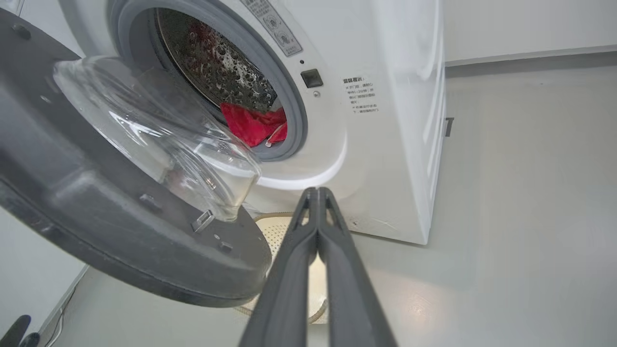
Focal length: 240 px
What distance is the red clothes near (x=250, y=125) from the camera at?
Answer: The red clothes near (x=250, y=125) sits about 51.2 centimeters away.
Give the depth of the spot at pixel (x=322, y=60) relative to the camera.
Answer: Close to 25.3 centimeters.
In three-dimensional space, how far apart are the red clothes near (x=250, y=125) and the spot at pixel (x=484, y=180)?
Answer: Somewhere around 57.6 centimeters.
Which is closest to the camera between the spot at pixel (x=540, y=89) and the spot at pixel (x=560, y=221)?
Answer: The spot at pixel (x=560, y=221) is the nearer one.
Not the pixel distance, the real one: how far is the spot at pixel (x=540, y=89) from the spot at pixel (x=322, y=60)?
Answer: Roughly 79.5 centimeters in a straight line.
I want to know how far the spot at pixel (x=444, y=168) is from the camera.
Answer: The depth is 64.6 centimeters.
Tell me how far into the scene the spot at pixel (x=484, y=180) sits, measured from the camera.
Answer: 58.6 centimeters or so.
